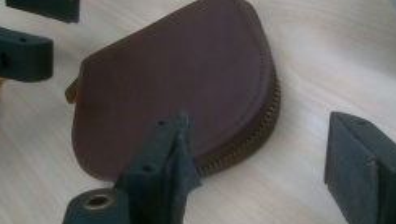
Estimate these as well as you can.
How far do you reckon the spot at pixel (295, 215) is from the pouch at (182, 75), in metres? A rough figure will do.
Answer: I get 0.08 m.
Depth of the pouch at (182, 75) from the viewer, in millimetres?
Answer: Roughly 165 mm.
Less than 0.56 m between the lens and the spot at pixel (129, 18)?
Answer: Yes
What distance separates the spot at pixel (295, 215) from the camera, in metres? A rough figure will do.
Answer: Looks like 0.14 m.
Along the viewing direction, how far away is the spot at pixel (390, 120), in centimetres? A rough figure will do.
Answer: 14 cm or so.
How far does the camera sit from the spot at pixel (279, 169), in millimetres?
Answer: Approximately 154 mm.
